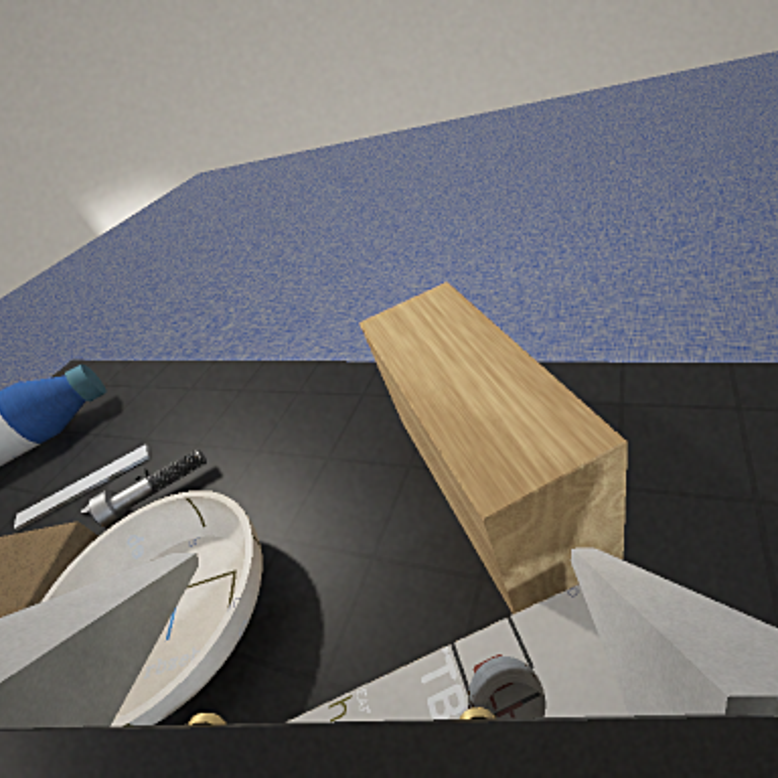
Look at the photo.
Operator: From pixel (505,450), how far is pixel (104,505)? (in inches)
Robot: 10.3 in
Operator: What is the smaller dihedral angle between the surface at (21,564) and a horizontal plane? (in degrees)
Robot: 0 deg
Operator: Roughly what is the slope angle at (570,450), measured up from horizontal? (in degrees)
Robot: 0 deg
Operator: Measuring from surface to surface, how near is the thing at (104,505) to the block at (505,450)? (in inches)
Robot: 5.2 in
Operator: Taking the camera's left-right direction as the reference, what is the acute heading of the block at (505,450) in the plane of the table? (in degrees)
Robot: 70 deg
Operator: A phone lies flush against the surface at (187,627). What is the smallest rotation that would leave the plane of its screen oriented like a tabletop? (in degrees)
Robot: 0 deg
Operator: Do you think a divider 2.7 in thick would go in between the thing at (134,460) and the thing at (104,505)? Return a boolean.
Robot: False
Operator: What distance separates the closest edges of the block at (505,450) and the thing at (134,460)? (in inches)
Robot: 7.7 in
